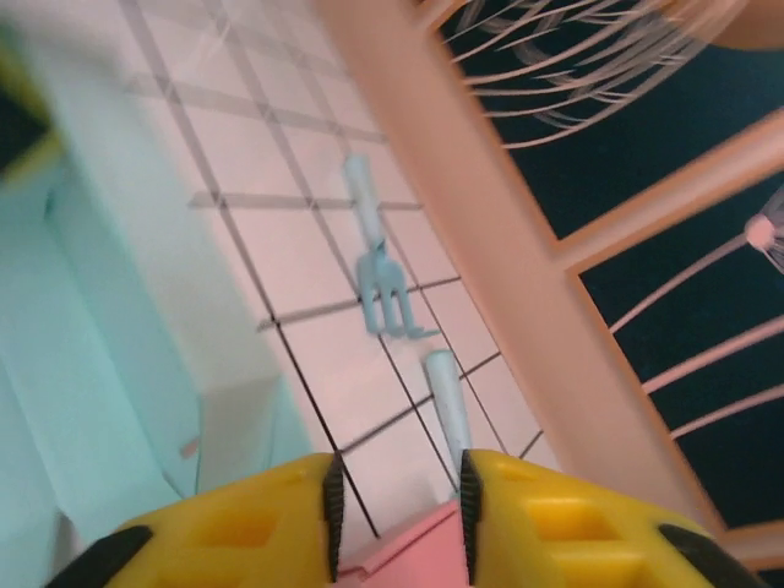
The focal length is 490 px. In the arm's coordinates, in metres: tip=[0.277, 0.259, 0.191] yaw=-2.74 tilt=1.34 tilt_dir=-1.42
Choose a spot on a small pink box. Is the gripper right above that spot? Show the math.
Small pink box: pixel (420, 554)
Spot straight below the gripper: below the image
Offset right in the image ≈ 0.155 m
Offset up in the image ≈ 0.046 m
Image right, in the arm's axes = (cos(yaw), sin(yaw)) = (cos(-2.74), sin(-2.74)) = (-0.920, -0.391)
Image up, in the arm's axes = (-sin(yaw), cos(yaw)) = (0.391, -0.920)
Move = offset right × image right + offset up × image up = 0.155 × (-0.920, -0.391) + 0.046 × (0.391, -0.920) = (-0.125, -0.103) m
New position = tip + move = (0.277, 0.259) + (-0.125, -0.103) = (0.152, 0.156) m
Distance to move = √((-0.125)² + (-0.103)²) = 0.162 m
Lined up (within 0.02 m)? 0.162 ≥ 0.02, so no
